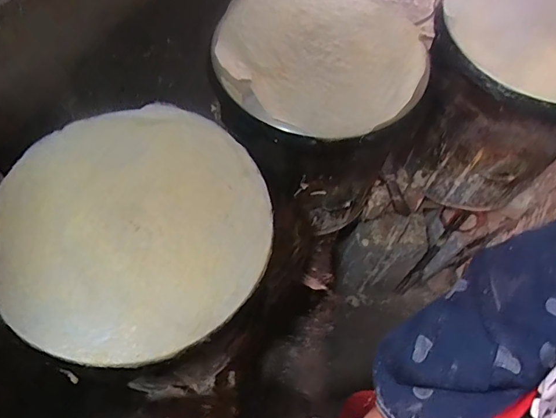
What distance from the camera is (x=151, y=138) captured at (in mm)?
649

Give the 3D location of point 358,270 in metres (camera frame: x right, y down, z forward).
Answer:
(0.241, 0.184, 1.292)

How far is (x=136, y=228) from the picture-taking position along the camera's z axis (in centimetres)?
57.1

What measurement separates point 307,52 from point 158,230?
419mm

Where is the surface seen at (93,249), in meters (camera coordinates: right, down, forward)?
(-0.239, 0.052, 0.547)

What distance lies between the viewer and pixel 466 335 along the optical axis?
0.400 meters

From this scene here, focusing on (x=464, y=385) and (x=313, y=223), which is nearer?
(x=464, y=385)

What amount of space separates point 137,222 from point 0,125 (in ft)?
1.281

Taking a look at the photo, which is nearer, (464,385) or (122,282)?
(464,385)

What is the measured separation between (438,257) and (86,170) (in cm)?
106.7

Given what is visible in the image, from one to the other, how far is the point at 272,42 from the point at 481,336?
0.591 meters

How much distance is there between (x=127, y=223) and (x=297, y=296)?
0.923 metres

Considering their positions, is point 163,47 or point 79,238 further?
point 163,47

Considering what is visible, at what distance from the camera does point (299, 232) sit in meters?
1.007

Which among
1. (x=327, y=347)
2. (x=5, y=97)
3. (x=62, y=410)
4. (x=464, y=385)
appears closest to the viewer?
(x=464, y=385)

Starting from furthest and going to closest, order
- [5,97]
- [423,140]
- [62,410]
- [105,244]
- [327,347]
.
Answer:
[327,347], [423,140], [62,410], [5,97], [105,244]

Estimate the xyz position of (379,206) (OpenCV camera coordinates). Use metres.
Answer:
(0.259, -0.005, 1.114)

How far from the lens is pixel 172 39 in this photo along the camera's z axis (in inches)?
41.13

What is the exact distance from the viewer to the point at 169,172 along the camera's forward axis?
0.628 meters

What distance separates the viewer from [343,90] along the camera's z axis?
72.8 cm

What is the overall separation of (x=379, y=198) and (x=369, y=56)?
0.441 metres

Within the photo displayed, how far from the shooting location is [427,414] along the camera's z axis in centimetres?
37.3

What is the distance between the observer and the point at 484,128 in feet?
2.923
